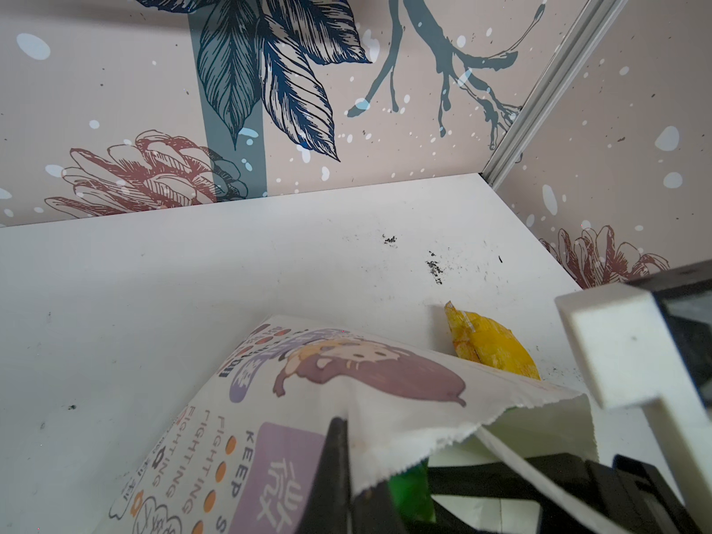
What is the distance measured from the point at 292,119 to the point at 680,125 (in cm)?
60.3

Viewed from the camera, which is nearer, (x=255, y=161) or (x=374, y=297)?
(x=374, y=297)

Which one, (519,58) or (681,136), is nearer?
(681,136)

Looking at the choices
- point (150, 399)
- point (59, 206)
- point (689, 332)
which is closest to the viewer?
point (689, 332)

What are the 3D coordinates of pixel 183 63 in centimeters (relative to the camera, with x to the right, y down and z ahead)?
(-21.5, -23.7, 36.1)

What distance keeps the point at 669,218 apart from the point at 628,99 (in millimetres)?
201

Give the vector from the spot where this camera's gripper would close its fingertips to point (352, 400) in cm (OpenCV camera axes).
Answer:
(0.2, -0.8, 0.2)

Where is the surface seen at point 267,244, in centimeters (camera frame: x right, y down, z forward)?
(-14.2, -3.4, 47.5)

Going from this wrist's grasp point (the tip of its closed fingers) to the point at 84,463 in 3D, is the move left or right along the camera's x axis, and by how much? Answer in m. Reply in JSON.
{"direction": "left", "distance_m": 0.253}

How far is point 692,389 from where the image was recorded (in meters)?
0.078

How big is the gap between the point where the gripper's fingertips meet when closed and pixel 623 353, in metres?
0.083

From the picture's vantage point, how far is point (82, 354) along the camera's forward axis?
32.5 cm

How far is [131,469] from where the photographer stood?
0.283 metres

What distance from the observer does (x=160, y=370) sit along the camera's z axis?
0.336m

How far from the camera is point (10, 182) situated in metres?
0.367

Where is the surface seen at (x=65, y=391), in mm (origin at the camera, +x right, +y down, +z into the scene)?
(-303, 121, 303)

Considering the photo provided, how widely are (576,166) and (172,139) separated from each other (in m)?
0.736

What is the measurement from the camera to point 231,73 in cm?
39.1

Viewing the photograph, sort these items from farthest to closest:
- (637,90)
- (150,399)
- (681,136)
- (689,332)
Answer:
1. (637,90)
2. (681,136)
3. (150,399)
4. (689,332)

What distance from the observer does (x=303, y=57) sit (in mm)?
415

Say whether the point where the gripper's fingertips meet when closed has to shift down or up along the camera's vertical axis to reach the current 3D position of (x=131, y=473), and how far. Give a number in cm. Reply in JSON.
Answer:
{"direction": "down", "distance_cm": 13.5}

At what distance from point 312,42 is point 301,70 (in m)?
0.037

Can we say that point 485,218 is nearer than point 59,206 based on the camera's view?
No

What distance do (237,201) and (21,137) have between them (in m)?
0.262

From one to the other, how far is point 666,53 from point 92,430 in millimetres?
894

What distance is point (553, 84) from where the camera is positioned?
614 mm

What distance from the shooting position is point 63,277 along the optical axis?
0.368m
